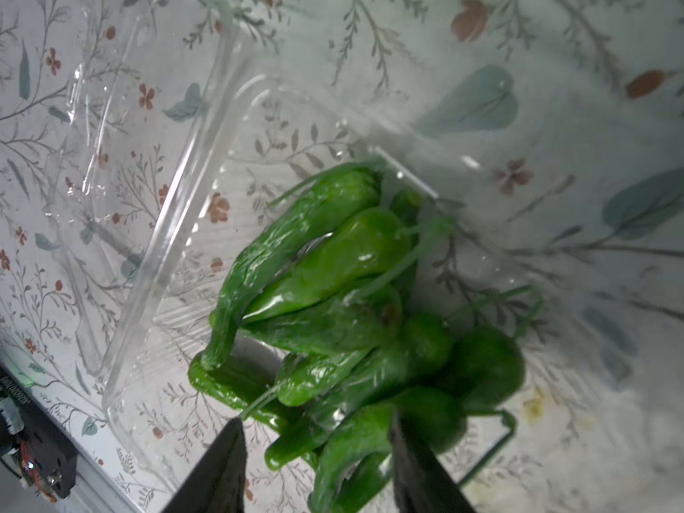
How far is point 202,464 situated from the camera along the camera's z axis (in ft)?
0.217

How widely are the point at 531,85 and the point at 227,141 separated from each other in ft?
0.408

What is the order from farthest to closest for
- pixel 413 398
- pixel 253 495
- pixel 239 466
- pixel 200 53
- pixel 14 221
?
pixel 14 221
pixel 253 495
pixel 200 53
pixel 413 398
pixel 239 466

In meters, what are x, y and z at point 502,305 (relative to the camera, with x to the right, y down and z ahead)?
(0.059, 0.017, 0.121)

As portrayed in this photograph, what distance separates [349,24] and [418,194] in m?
0.065

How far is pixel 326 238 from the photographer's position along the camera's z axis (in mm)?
115

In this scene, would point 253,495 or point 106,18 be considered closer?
point 106,18

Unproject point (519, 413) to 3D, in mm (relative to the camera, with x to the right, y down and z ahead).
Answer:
(69, 57, 127)

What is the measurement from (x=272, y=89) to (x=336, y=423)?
0.134 metres

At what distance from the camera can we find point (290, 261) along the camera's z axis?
0.399 ft

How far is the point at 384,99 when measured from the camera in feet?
0.395

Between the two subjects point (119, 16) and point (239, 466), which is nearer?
point (239, 466)

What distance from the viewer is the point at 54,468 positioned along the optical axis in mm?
285

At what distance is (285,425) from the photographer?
0.149m

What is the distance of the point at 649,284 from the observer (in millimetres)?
105

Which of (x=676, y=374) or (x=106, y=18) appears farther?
(x=106, y=18)

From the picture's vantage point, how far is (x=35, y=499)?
344 mm

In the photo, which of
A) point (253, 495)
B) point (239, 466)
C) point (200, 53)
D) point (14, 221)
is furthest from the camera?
point (14, 221)

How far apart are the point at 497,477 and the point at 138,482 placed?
0.898ft

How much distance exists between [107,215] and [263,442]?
0.165 m

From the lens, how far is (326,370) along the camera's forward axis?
0.399ft

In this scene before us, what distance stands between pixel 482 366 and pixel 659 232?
0.064m

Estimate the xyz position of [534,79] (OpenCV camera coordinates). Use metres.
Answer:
(0.060, -0.052, 0.104)
